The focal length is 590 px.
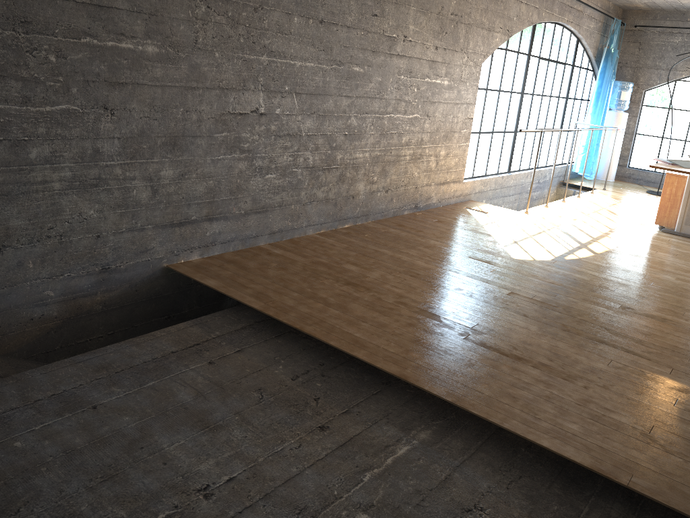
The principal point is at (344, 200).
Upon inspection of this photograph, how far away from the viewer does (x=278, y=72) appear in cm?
367

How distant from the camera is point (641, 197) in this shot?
7766mm

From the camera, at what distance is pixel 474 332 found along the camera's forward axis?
2.91 meters

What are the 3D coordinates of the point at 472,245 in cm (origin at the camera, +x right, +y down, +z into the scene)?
(96, 34, 448)

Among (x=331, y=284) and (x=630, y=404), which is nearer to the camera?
(x=630, y=404)

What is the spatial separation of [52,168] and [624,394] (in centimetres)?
268

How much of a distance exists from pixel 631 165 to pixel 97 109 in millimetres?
28906

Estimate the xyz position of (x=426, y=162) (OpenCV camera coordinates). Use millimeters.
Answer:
(728, -349, 5330)

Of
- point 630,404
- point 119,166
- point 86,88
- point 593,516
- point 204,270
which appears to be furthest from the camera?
point 204,270

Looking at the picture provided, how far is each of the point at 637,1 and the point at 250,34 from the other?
6620 millimetres

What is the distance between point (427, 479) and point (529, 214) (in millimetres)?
4316

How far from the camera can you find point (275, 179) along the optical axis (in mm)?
3862

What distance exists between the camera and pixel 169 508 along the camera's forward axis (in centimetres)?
168

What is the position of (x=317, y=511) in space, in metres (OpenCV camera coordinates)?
(-0.08, 0.90, 1.73)

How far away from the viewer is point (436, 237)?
4605 millimetres

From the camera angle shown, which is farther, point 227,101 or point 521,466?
point 227,101

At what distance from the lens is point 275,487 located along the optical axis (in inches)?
71.2

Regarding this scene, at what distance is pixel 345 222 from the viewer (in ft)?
15.0

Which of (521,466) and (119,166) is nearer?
(521,466)

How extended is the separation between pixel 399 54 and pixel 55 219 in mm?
2849

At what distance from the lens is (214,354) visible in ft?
8.42

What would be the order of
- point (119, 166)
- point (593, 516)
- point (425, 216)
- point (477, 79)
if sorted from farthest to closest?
1. point (477, 79)
2. point (425, 216)
3. point (119, 166)
4. point (593, 516)

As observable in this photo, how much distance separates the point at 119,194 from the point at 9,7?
3.22 ft
